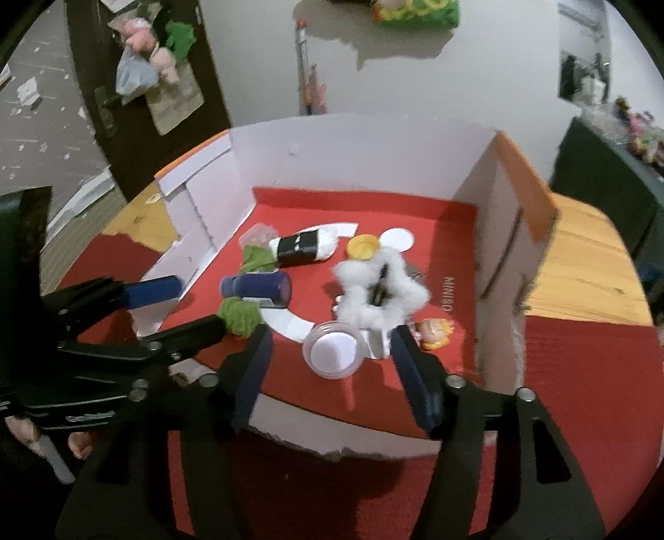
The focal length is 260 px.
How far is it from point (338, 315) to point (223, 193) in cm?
19.9

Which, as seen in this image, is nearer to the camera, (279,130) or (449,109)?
(279,130)

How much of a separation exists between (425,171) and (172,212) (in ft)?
0.799

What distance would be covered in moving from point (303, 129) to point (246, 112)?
1602 mm

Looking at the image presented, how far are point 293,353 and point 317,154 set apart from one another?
192mm

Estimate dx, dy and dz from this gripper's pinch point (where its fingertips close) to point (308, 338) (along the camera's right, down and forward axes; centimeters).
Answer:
(-1.6, 1.1, 4.0)

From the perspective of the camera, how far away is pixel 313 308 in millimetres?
202

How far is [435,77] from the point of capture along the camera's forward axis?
0.924 m

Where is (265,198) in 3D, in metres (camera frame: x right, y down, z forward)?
(-0.082, -0.088, 0.306)

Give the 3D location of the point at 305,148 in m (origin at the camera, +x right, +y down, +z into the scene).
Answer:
(-0.027, -0.125, 0.246)

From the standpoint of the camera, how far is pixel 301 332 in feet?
0.613

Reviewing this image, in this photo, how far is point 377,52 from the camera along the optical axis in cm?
92.9

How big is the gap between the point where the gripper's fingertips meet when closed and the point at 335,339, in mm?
36

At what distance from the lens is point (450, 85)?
92.1 cm

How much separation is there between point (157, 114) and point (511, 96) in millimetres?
1741

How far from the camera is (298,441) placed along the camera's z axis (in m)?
0.096

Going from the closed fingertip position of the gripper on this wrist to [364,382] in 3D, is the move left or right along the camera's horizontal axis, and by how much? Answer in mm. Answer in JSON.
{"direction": "right", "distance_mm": 20}

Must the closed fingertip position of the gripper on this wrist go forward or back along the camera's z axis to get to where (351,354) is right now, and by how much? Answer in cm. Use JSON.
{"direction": "forward", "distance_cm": 2.9}

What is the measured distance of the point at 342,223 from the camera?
26.9cm

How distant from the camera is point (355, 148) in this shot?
228mm

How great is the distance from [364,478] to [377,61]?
1.467m

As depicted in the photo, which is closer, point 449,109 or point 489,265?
point 489,265

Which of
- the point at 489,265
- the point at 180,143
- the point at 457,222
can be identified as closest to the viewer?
the point at 489,265

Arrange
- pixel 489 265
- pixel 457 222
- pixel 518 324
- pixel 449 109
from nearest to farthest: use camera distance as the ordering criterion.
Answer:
1. pixel 518 324
2. pixel 489 265
3. pixel 457 222
4. pixel 449 109

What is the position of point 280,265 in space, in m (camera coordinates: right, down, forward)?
(-0.046, -0.003, 0.230)

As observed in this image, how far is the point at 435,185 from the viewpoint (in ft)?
0.728

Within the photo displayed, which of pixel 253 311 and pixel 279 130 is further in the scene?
pixel 279 130
